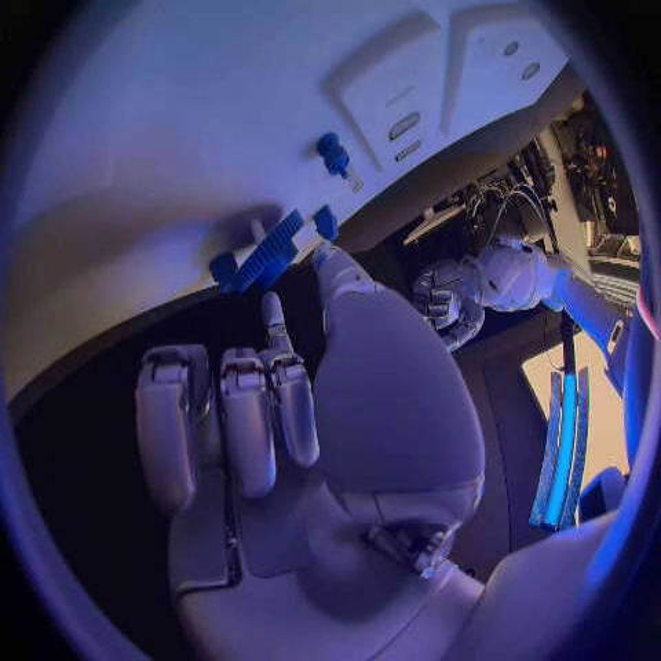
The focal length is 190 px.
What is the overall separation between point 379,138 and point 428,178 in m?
0.20

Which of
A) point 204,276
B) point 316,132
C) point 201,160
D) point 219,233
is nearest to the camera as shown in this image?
point 201,160

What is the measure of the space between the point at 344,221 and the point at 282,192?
13.8cm

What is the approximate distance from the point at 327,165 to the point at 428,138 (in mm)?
104

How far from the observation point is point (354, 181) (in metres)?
0.11

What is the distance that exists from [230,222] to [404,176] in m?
0.20

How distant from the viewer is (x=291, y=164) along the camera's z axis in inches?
3.48

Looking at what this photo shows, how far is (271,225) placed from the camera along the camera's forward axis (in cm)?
13.7

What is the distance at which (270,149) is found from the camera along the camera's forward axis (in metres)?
0.07

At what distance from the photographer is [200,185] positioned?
0.207 ft

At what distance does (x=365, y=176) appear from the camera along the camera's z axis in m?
0.14

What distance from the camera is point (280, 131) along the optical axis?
0.06m

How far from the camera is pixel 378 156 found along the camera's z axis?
107 mm

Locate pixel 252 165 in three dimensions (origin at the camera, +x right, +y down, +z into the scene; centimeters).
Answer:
(-3.5, -6.4, 7.4)

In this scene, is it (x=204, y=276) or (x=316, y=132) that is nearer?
(x=316, y=132)

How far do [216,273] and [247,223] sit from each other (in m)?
0.04

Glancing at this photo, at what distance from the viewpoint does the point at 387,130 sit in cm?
8.3

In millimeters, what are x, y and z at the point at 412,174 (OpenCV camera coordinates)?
(107, -153, 184)

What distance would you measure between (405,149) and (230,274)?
0.15 metres

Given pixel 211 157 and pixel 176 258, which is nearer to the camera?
pixel 211 157

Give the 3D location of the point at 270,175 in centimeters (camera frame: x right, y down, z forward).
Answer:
(-3.0, -6.8, 8.7)

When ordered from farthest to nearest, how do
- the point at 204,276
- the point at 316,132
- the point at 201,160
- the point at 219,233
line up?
1. the point at 204,276
2. the point at 219,233
3. the point at 316,132
4. the point at 201,160
